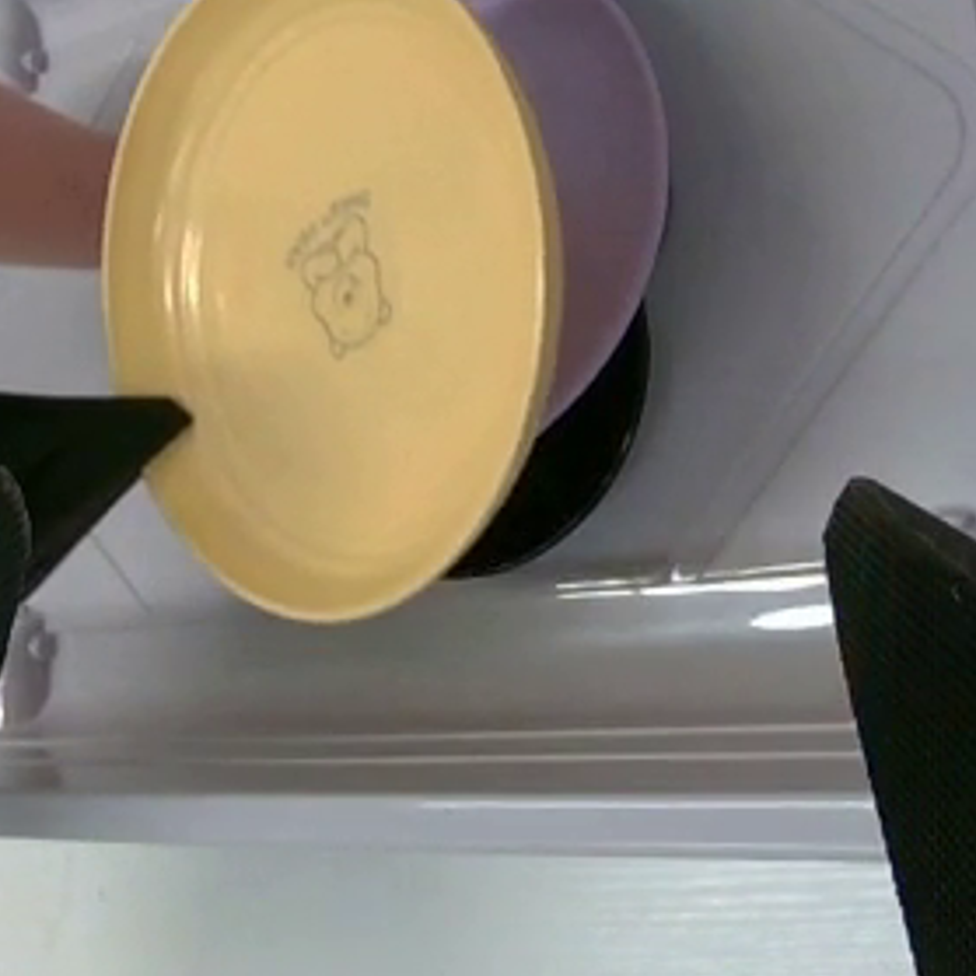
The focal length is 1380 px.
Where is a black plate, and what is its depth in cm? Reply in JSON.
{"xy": [578, 453], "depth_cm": 45.4}
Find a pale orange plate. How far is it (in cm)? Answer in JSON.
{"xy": [330, 236], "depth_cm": 42.6}
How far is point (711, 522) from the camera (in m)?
0.444
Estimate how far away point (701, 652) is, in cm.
44.1
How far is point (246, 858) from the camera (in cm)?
53.3
